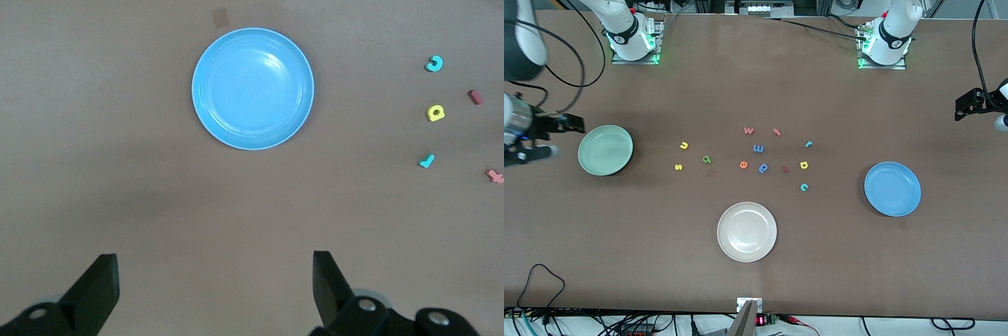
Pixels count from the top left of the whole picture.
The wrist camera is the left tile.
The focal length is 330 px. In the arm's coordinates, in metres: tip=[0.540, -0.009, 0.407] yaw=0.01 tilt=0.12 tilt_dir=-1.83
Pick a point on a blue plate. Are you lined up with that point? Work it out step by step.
Blue plate: pixel (253, 89)
Where the gripper would land: (239, 124)
Offset right in the picture ≈ 0.023 m
Offset up in the picture ≈ 0.059 m
Picture right, in the arm's axes = (cos(yaw), sin(yaw)) = (cos(0.01), sin(0.01)) = (1.000, 0.010)
Picture up, in the arm's axes = (-sin(yaw), cos(yaw)) = (-0.010, 1.000)
Move = offset right × picture right + offset up × picture up = 0.023 × (1.000, 0.010) + 0.059 × (-0.010, 1.000) = (0.022, 0.059) m
Goal = tip + move = (0.540, -0.009) + (0.022, 0.059) = (0.562, 0.050) m
Length of the move = √(0.022² + 0.059²) = 0.063 m
Lined up (within 0.02 m)? 0.063 ≥ 0.02, so no
